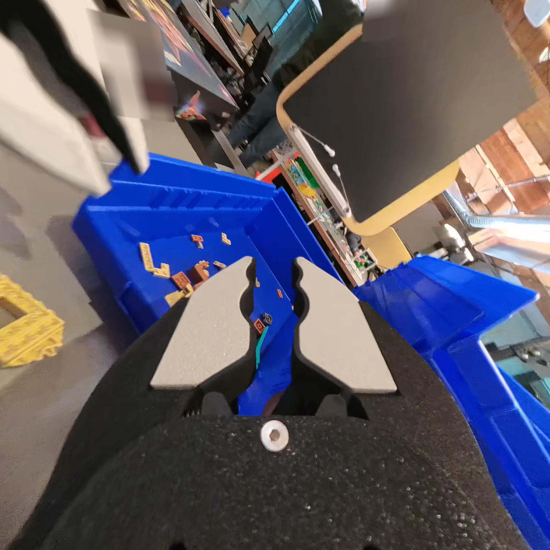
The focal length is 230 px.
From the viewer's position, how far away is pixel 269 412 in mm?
172

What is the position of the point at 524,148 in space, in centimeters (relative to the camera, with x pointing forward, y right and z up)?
(359.8, 389.7, 196.7)

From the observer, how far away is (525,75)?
452 millimetres

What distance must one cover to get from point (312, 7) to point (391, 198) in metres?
6.676

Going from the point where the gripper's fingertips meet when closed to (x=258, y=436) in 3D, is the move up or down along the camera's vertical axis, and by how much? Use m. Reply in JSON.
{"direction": "down", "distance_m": 0.044}

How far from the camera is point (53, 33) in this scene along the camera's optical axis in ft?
0.273

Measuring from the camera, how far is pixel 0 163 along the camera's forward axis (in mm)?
179

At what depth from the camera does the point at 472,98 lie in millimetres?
442

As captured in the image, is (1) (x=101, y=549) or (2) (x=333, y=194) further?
(2) (x=333, y=194)

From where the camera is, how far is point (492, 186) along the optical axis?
15.068 ft

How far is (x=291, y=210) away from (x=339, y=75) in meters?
0.286

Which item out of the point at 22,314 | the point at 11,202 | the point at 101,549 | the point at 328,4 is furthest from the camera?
the point at 328,4

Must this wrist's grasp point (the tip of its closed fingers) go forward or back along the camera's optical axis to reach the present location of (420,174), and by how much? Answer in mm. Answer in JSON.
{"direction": "forward", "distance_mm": 307}

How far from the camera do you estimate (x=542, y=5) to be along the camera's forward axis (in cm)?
202.8

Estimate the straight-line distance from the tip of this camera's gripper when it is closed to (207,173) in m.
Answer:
0.130

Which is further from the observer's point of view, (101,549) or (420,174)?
(420,174)

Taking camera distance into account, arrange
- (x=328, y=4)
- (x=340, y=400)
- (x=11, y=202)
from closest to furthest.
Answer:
(x=340, y=400) → (x=11, y=202) → (x=328, y=4)

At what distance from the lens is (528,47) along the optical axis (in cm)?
284.0

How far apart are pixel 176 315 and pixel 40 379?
12.7cm

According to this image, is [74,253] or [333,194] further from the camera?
[333,194]

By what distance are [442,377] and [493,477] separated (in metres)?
0.098

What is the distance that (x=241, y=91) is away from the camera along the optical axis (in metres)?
3.750

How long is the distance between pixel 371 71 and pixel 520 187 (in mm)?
5710

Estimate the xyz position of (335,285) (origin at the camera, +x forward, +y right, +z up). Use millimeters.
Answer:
(104, 27, -5)

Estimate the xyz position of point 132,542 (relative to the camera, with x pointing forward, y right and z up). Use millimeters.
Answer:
(37, -23, -43)

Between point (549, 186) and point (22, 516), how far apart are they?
6110 mm

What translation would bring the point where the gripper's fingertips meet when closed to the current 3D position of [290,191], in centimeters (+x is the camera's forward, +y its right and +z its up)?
(166.4, 11.8, 64.8)
